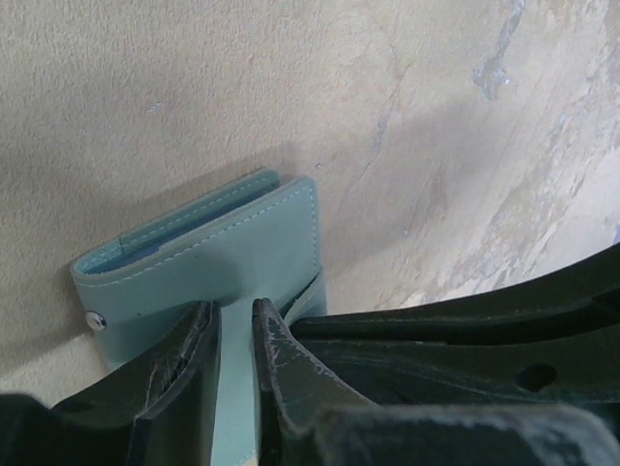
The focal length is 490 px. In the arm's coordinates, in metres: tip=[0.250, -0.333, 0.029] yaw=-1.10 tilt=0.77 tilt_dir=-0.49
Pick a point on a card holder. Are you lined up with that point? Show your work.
Card holder: at (227, 251)
Going straight down, the gripper lands at: (194, 280)
Offset right in the picture ~ 0.001 m
Offset up in the picture ~ 0.016 m
Picture right, in the arm's axes = (cos(yaw), sin(yaw)) = (cos(-1.10), sin(-1.10)) = (0.454, -0.891)
Picture up, in the arm's axes = (-sin(yaw), cos(yaw)) = (0.891, 0.454)
Move = offset right * picture right + offset up * picture up = 0.001 * (0.454, -0.891) + 0.016 * (0.891, 0.454) = (0.015, 0.006) m
Goal = tip + move = (0.250, -0.333) + (0.015, 0.006) = (0.265, -0.327) m
Distance to move = sqrt(0.015**2 + 0.006**2) = 0.016 m
Lined up (within 0.02 m)? 0.016 < 0.02, so yes
